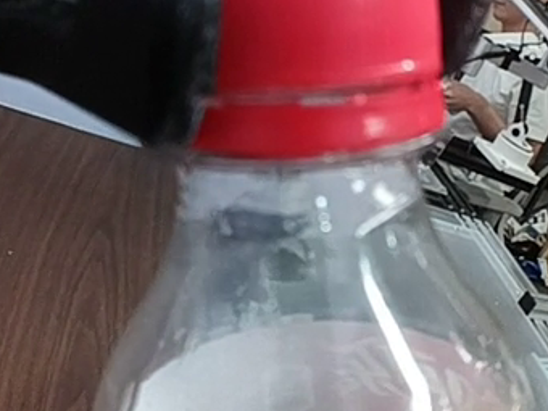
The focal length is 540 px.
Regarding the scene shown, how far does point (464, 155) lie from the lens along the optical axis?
125.0cm

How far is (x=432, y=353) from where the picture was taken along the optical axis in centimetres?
6.2

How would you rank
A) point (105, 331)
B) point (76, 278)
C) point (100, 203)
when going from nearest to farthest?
point (105, 331) < point (76, 278) < point (100, 203)

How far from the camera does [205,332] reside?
63 mm

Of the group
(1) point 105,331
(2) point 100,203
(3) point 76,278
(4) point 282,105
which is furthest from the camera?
(2) point 100,203

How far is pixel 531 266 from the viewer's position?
2.693m

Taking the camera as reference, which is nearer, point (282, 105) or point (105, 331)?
point (282, 105)

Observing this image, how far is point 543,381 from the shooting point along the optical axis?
23.74 inches

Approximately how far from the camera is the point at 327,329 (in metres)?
0.061

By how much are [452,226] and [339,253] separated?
880mm

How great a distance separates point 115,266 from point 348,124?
47.3cm

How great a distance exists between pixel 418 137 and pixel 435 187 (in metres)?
1.031

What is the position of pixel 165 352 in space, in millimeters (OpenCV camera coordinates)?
(-14, 18, 66)

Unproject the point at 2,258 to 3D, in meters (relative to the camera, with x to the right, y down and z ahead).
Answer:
(-0.240, 0.050, 0.439)

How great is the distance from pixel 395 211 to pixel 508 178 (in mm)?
1347

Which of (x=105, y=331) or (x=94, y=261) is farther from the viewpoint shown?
(x=94, y=261)

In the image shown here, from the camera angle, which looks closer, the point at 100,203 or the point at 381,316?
the point at 381,316

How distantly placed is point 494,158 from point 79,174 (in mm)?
1024

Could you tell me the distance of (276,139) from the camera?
0.183 ft

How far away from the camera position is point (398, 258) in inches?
2.46

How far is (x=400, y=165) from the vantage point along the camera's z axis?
60 millimetres

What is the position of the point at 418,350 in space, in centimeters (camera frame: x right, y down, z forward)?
(1.7, 1.8, 6.2)
